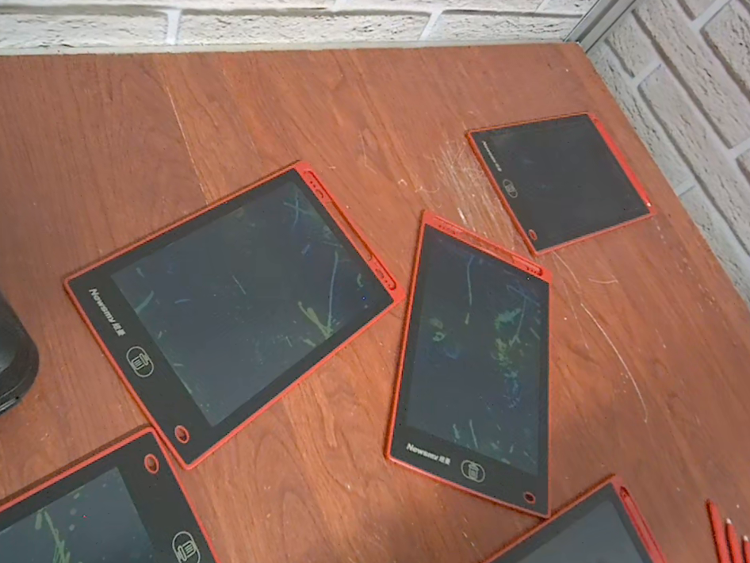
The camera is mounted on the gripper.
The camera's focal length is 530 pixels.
[INFO] the writing tablet at [472, 374] span (centimetres): 21.6
